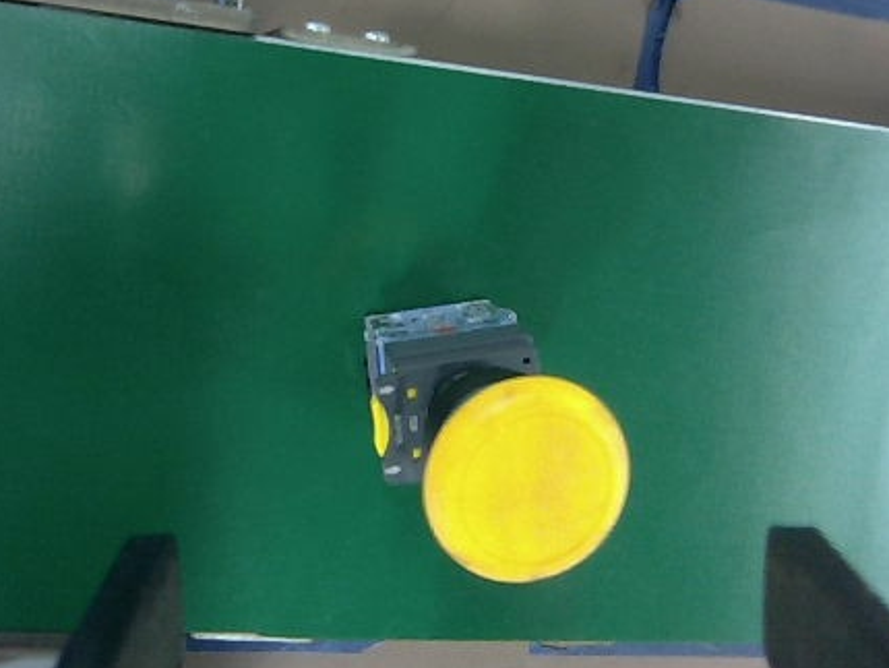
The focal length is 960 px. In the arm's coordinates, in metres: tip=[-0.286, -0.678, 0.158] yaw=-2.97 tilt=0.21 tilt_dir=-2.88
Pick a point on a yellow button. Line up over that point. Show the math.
Yellow button: pixel (524, 489)
Where the gripper would land: (389, 436)
Offset right in the image ~ 0.021 m
Offset up in the image ~ -0.003 m
Image right, in the arm's axes = (cos(yaw), sin(yaw)) = (cos(-2.97), sin(-2.97)) = (-0.985, -0.171)
Image up, in the arm's axes = (-sin(yaw), cos(yaw)) = (0.171, -0.985)
Move = offset right * image right + offset up * image up = 0.021 * (-0.985, -0.171) + (-0.003) * (0.171, -0.985) = (-0.021, -0.001) m
New position = tip + move = (-0.286, -0.678) + (-0.021, -0.001) = (-0.307, -0.679) m
Length of the move = sqrt((-0.021)**2 + (-0.001)**2) = 0.021 m
Already lined up (within 0.02 m)? 0.021 >= 0.02, so no
